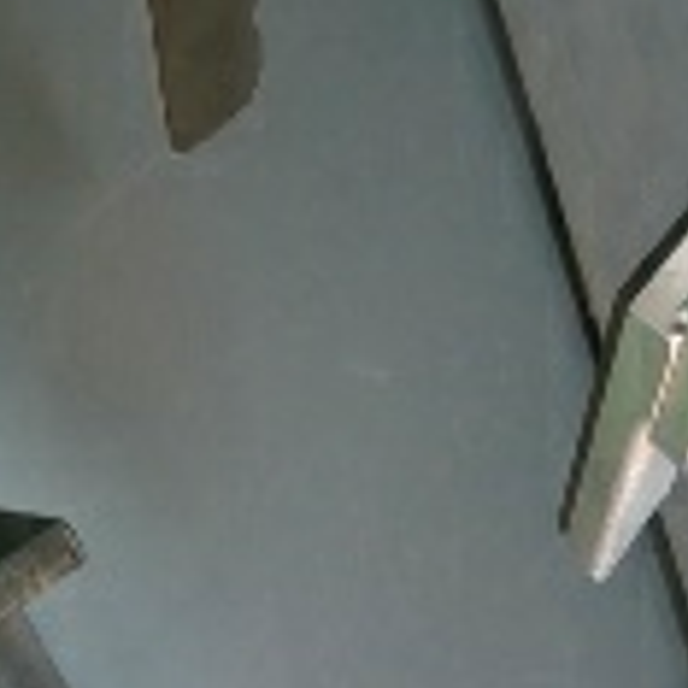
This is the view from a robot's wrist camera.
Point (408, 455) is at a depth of 28.9 cm.
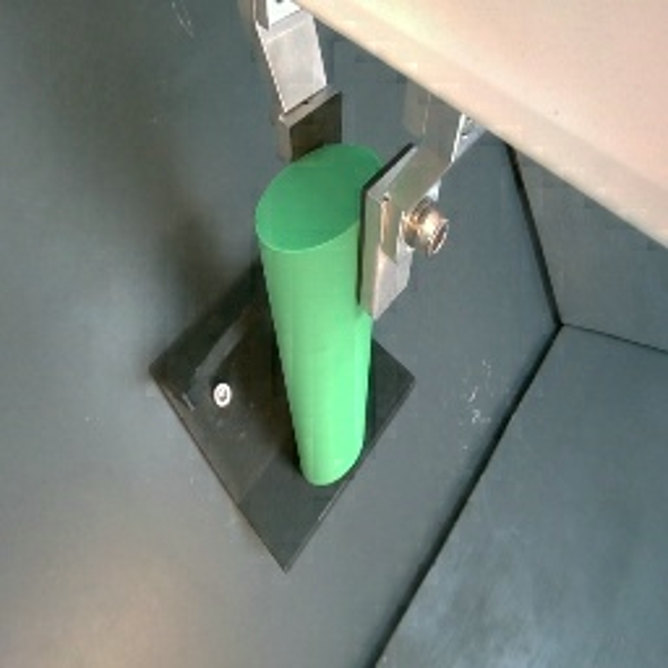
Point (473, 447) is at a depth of 35.8 cm.
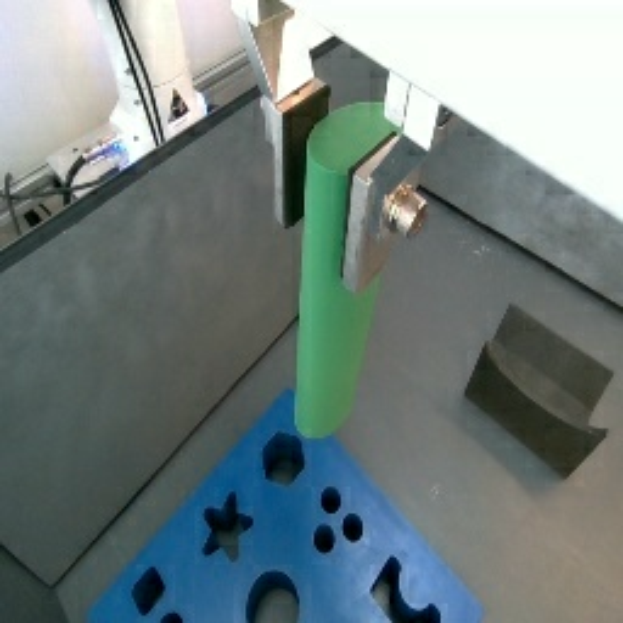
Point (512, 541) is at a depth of 37.2 cm.
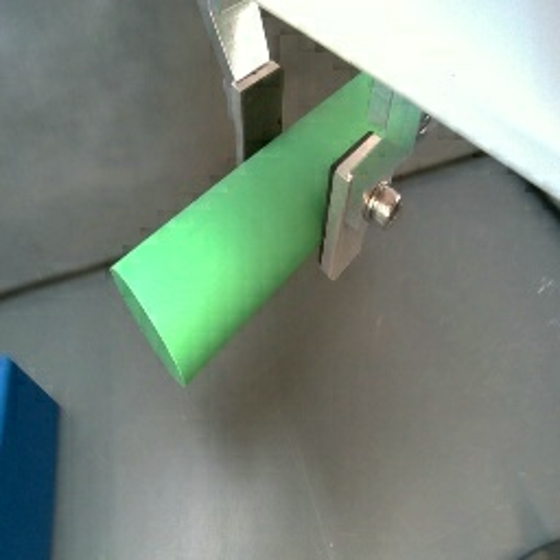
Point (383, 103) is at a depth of 11.0 cm.
